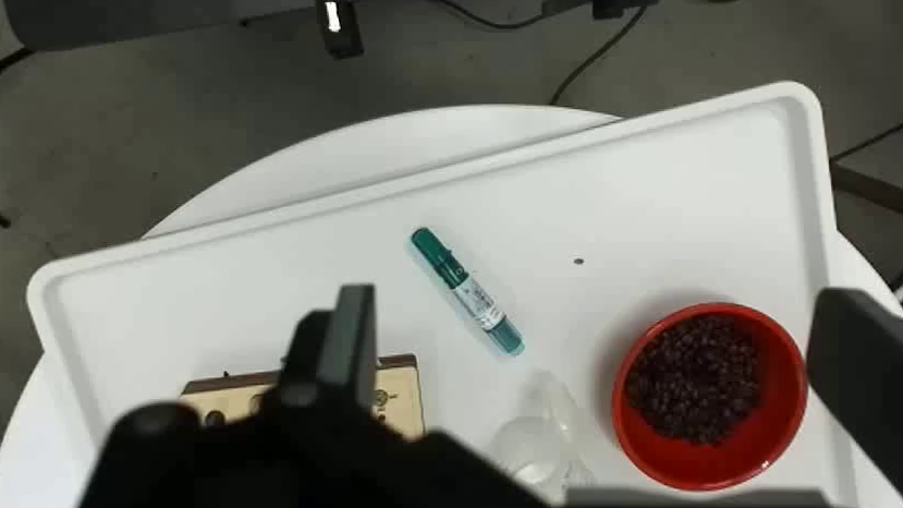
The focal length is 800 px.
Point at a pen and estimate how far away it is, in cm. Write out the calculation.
Position in the image: (488, 318)
Endpoints: (417, 229), (517, 352)
Size in the image = √((517 − 417)² + (352 − 229)²) = 159 px
Real size ≈ 13.5 cm
Depth = focal length × real size / size in the image = 800 × 13.5 / 159 = 67.9 cm
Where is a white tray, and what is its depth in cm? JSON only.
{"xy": [678, 195], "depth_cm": 67.4}
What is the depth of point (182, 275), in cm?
68.0
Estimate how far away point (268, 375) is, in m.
0.70
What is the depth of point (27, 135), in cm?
142.1
